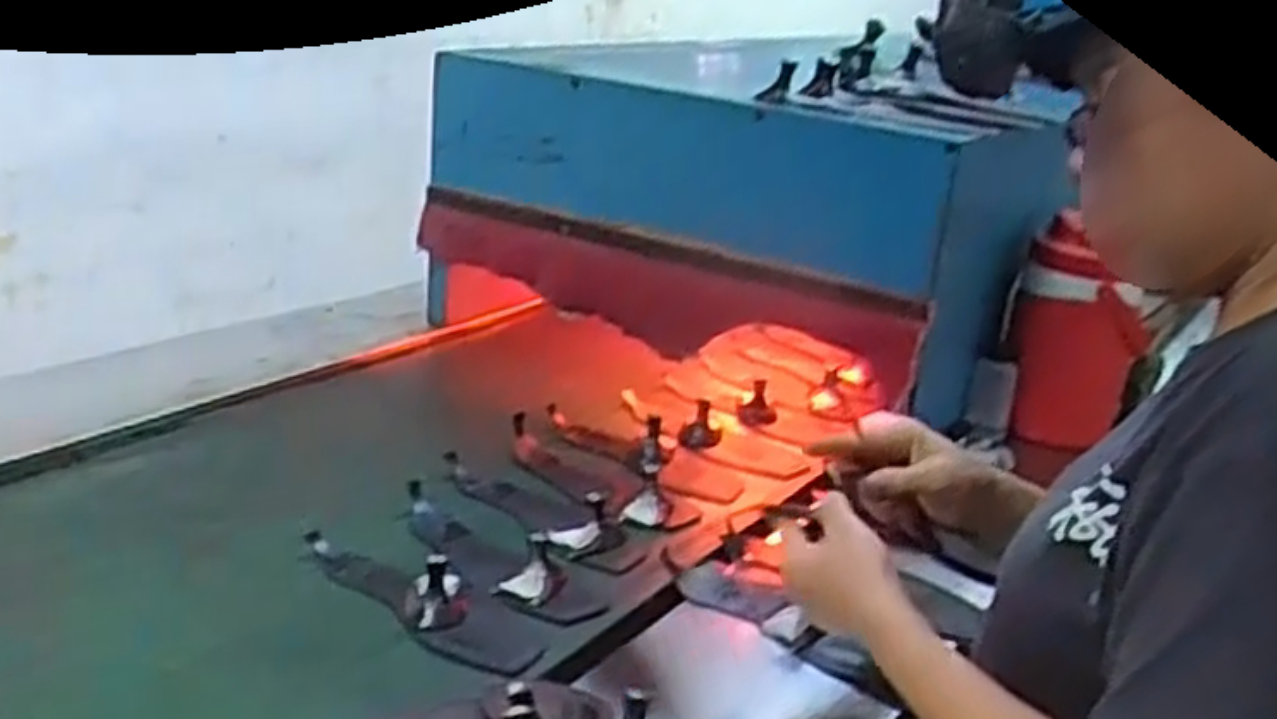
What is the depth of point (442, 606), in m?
0.939
